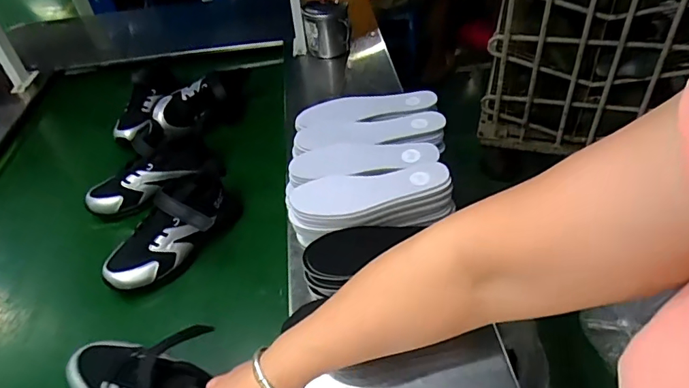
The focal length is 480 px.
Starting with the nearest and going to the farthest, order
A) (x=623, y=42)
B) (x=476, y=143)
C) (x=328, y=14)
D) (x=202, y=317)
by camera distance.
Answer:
(x=202, y=317), (x=328, y=14), (x=623, y=42), (x=476, y=143)

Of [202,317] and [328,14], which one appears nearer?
[202,317]

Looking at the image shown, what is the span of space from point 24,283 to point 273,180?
41.3 cm

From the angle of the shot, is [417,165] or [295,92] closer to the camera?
[417,165]

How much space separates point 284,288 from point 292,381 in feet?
0.883

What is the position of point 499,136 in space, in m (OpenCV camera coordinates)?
(0.591, -0.219, 1.836)

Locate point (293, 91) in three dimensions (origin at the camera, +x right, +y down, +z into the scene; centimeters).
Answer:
(-13.1, -26.0, 122.4)

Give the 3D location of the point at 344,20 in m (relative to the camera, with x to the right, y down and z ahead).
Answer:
(-0.001, -0.392, 1.084)

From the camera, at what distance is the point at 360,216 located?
612mm

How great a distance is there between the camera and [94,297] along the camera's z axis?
66.5 centimetres

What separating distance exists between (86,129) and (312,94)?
0.520m

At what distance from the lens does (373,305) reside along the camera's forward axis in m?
0.346

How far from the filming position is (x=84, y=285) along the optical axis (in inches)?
26.85

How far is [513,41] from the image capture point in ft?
5.129

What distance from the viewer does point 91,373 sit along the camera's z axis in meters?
0.498

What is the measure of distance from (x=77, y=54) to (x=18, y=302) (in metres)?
1.645

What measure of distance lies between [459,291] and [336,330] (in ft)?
0.321

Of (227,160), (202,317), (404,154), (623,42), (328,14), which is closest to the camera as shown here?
(202,317)

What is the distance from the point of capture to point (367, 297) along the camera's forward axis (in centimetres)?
34.7

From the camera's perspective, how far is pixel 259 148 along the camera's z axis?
947mm

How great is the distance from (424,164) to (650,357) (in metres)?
0.466

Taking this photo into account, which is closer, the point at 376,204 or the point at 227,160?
the point at 376,204

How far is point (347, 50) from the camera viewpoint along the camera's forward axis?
1.130m
